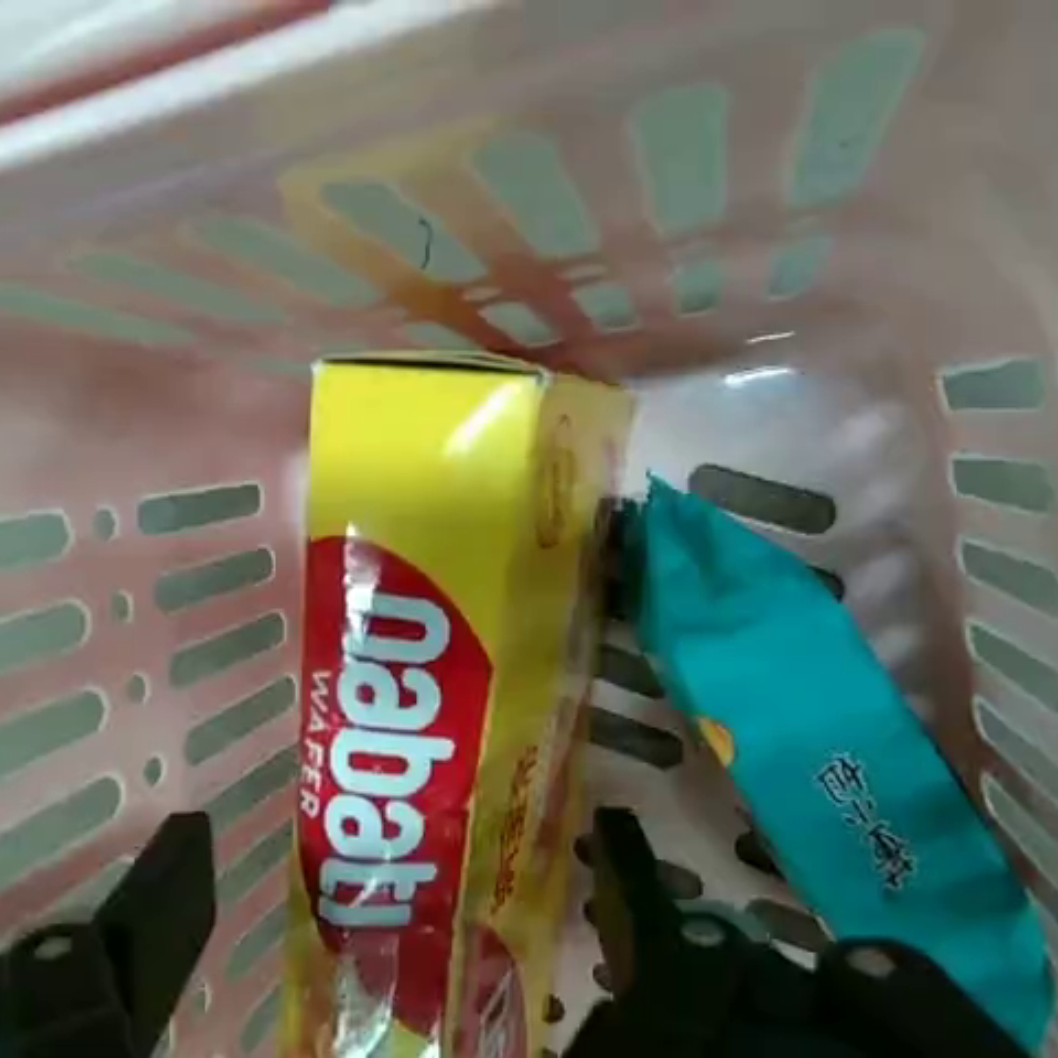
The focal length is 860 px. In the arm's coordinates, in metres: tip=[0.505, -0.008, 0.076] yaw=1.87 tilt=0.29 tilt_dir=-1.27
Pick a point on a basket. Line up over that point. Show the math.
Basket: at (845, 225)
Spot straight below the gripper: (407, 831)
Gap right in the picture ~ 0.069 m
Gap up in the picture ~ 0.103 m
Picture right, in the arm's axes = (cos(yaw), sin(yaw)) = (cos(1.87), sin(1.87)) = (-0.295, 0.956)
Picture up, in the arm's axes = (-sin(yaw), cos(yaw)) = (-0.956, -0.295)
Move = gap right * picture right + gap up * picture up = 0.069 * (-0.295, 0.956) + 0.103 * (-0.956, -0.295) = (-0.119, 0.036) m
New position = tip + move = (0.505, -0.008) + (-0.119, 0.036) = (0.386, 0.028) m
Length of the move = sqrt((-0.119)**2 + 0.036**2) = 0.124 m
Lined up before moving (within 0.02 m)? 0.124 >= 0.02, so no
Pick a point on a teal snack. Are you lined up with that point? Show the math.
Teal snack: at (876, 832)
Spot straight below the gripper: (407, 831)
Gap right in the picture ~ 0.084 m
Gap up in the picture ~ -0.003 m
Picture right, in the arm's axes = (cos(yaw), sin(yaw)) = (cos(1.87), sin(1.87)) = (-0.295, 0.956)
Picture up, in the arm's axes = (-sin(yaw), cos(yaw)) = (-0.956, -0.295)
Move = gap right * picture right + gap up * picture up = 0.084 * (-0.295, 0.956) + (-0.003) * (-0.956, -0.295) = (-0.022, 0.081) m
New position = tip + move = (0.505, -0.008) + (-0.022, 0.081) = (0.483, 0.073) m
Length of the move = sqrt((-0.022)**2 + 0.081**2) = 0.084 m
Lined up (within 0.02 m)? 0.084 >= 0.02, so no
